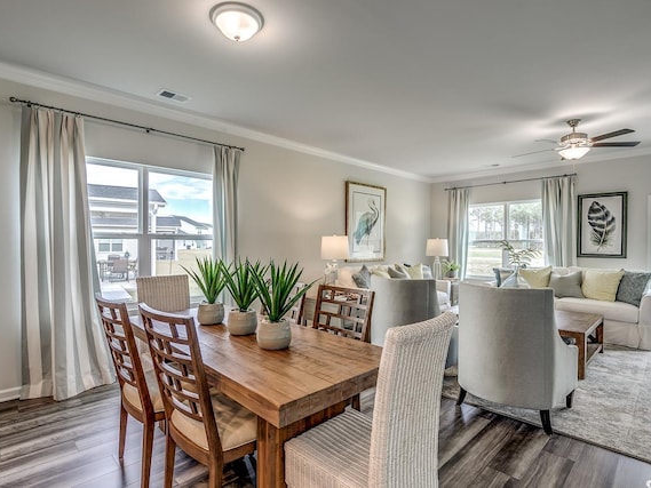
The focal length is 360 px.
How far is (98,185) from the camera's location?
3.30 metres

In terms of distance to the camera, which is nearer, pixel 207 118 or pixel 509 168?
pixel 207 118

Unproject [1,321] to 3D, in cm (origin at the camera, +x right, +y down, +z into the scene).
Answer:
(-257, 62, 275)

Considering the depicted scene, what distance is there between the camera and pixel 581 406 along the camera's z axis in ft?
9.41

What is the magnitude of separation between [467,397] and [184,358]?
2.52m

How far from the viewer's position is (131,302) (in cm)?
341

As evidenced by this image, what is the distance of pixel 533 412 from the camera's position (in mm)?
2805

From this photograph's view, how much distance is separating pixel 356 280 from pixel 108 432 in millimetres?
3200

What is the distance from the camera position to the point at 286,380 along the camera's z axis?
1414mm

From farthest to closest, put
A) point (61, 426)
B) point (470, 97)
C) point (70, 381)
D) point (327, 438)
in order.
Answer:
1. point (470, 97)
2. point (70, 381)
3. point (61, 426)
4. point (327, 438)

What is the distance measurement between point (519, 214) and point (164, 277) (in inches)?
239

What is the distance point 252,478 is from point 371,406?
114 centimetres

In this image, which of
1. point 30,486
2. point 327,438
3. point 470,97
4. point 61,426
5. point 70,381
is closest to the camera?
point 327,438

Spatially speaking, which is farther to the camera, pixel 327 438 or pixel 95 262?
pixel 95 262

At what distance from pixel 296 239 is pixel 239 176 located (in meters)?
1.22

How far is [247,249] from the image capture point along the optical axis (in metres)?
4.37

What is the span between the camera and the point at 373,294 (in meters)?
2.19

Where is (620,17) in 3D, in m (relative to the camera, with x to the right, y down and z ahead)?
(1.74, -1.34, 2.17)

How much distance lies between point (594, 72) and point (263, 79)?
103 inches

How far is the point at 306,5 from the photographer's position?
2025mm

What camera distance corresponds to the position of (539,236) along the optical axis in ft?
20.6

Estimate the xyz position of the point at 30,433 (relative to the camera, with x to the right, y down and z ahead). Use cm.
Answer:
(-197, 127, 232)

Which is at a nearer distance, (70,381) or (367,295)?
(367,295)
